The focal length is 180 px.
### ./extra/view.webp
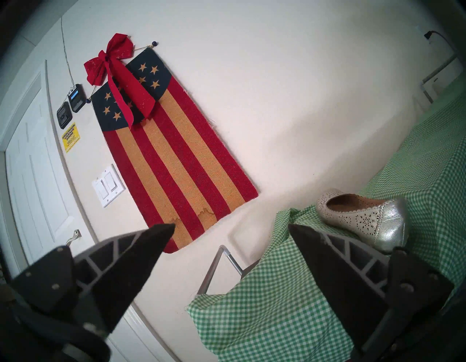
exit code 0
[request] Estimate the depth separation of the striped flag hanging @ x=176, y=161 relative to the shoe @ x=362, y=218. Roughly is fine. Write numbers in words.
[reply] thirty-three centimetres
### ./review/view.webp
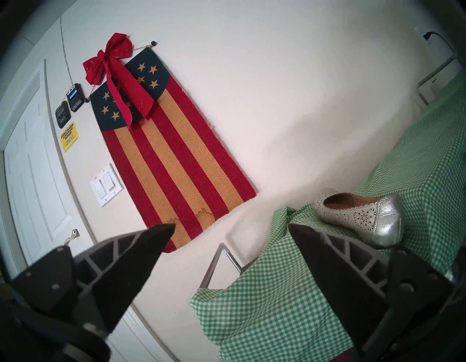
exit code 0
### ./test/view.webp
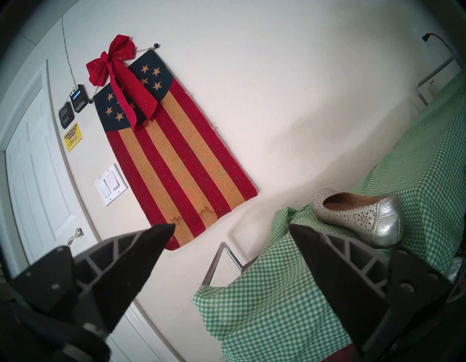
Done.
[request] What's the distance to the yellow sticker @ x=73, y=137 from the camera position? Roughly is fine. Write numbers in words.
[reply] sixty-five centimetres
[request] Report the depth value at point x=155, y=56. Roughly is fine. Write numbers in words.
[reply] sixty-three centimetres
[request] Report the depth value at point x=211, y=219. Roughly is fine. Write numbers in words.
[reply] fifty-three centimetres
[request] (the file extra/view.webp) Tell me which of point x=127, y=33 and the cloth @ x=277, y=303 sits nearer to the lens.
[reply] the cloth @ x=277, y=303
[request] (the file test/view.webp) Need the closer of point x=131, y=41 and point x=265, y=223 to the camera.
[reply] point x=265, y=223
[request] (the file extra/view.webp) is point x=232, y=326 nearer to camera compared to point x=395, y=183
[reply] yes
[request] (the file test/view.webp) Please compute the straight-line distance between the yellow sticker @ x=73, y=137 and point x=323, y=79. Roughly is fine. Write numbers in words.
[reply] one hundred centimetres
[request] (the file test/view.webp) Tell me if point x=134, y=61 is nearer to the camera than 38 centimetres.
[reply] no
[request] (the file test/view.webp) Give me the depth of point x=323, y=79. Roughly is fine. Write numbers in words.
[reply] fifty-four centimetres
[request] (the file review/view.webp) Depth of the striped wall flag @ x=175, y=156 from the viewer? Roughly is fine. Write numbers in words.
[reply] fifty-six centimetres
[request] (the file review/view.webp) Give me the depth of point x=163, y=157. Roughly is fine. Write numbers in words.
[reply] fifty-six centimetres
